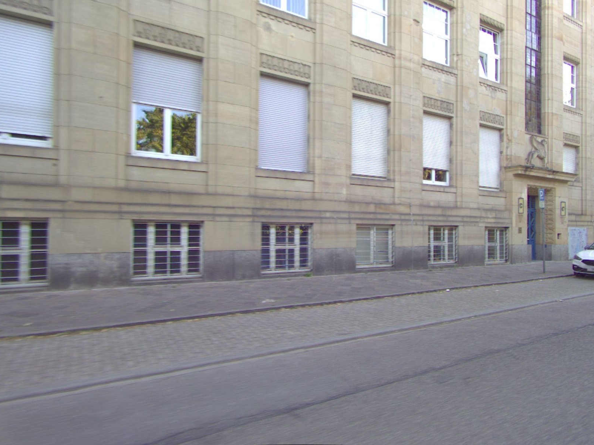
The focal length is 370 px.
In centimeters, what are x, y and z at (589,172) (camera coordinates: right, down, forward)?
(1584, -261, 1949)

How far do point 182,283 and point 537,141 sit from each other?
666 inches

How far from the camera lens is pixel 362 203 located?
12.0 m

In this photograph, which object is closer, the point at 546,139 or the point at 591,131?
the point at 546,139

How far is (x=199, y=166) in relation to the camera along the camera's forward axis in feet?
31.5

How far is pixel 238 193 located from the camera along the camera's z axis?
995cm

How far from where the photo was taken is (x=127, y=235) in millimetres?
8646

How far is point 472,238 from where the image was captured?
14.6 meters

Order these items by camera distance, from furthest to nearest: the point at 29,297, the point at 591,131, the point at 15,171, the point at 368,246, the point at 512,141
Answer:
the point at 591,131
the point at 512,141
the point at 368,246
the point at 15,171
the point at 29,297

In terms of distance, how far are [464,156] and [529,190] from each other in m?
5.15

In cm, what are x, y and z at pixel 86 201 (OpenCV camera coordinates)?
(-468, -45, 824)

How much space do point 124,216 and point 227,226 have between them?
8.06ft

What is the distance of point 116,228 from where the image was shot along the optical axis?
8460 millimetres

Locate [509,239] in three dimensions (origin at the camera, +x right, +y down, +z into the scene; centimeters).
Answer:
(926, 71, 1570)

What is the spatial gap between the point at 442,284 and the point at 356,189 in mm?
4054

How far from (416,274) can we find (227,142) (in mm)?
6868

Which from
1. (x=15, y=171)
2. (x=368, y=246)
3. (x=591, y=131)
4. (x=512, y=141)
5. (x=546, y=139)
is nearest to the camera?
(x=15, y=171)

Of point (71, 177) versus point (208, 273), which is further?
point (208, 273)

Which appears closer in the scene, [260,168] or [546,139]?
[260,168]

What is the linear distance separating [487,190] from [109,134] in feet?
46.6

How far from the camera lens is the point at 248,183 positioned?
33.3 ft

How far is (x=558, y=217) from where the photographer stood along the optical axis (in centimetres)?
1757

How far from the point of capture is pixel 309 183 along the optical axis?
36.9 feet
